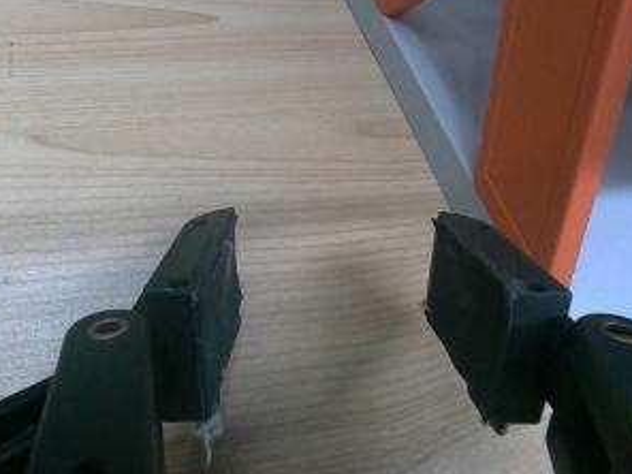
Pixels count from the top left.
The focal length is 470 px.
| viewer distance to the point at (231, 438) | 9.2 centimetres |
| lens-to-point at (141, 184) distance | 11.7 centimetres |
| the wooden table @ (52, 137) camera range | 11.7 centimetres |
| the point at (67, 287) camera distance | 9.9 centimetres |
| the point at (3, 165) camera depth | 11.0 centimetres |
| the point at (139, 144) z-depth | 12.3 centimetres |
| distance camera to the point at (366, 261) | 12.1 centimetres |
| the point at (464, 163) observed depth | 13.4 centimetres |
